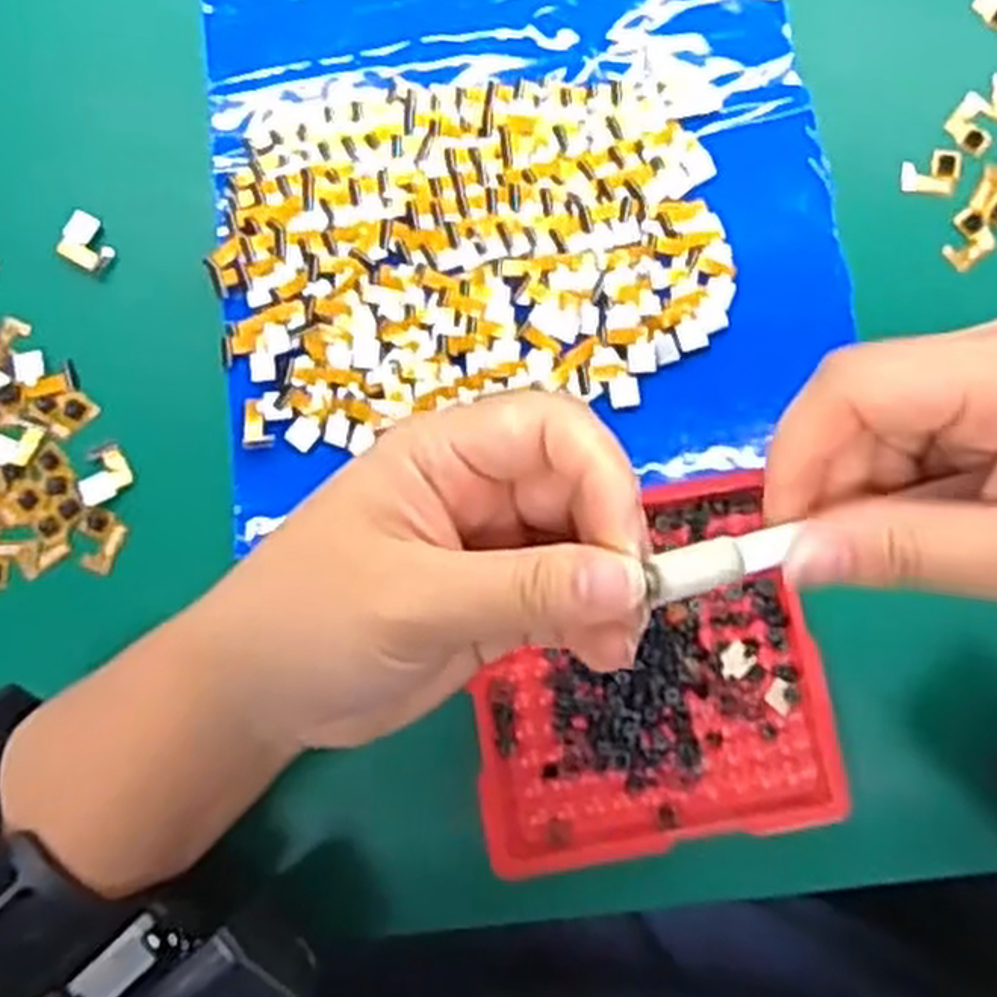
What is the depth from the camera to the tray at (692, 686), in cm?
32.5
